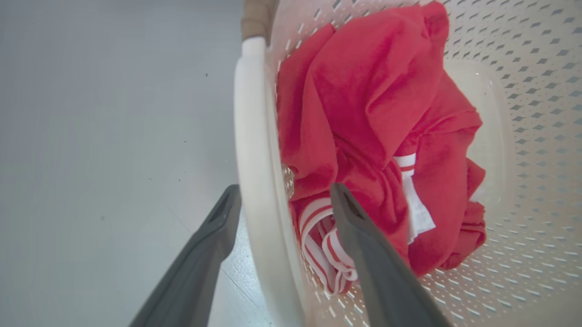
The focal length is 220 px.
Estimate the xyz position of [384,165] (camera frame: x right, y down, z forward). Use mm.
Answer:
(54, 4, 124)

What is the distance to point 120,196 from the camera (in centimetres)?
21.8

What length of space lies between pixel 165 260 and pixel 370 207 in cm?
20.6

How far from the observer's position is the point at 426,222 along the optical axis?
145 mm

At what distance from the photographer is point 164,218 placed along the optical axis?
0.722 feet

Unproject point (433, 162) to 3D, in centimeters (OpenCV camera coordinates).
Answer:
(9.4, 0.3, 14.3)

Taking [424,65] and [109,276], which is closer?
[424,65]

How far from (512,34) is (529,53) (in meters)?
0.02

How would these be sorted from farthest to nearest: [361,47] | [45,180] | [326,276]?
[45,180] → [326,276] → [361,47]

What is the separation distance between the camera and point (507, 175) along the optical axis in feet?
0.71

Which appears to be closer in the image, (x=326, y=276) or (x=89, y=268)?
(x=326, y=276)

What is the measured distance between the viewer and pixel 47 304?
0.692 feet

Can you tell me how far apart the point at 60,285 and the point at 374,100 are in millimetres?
333

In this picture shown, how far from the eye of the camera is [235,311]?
219 mm

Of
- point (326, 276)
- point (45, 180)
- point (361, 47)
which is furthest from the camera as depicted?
point (45, 180)

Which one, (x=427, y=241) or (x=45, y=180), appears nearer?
(x=427, y=241)

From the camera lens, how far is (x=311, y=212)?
0.441 feet

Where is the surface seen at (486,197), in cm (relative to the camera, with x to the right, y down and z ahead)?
(20.6, 4.2, 22.3)

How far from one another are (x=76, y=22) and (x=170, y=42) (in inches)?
3.94

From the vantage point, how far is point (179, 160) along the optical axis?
0.22 metres

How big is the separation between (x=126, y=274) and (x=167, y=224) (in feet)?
0.21

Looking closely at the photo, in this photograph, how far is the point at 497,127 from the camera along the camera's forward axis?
0.719ft

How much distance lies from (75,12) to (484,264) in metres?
0.45
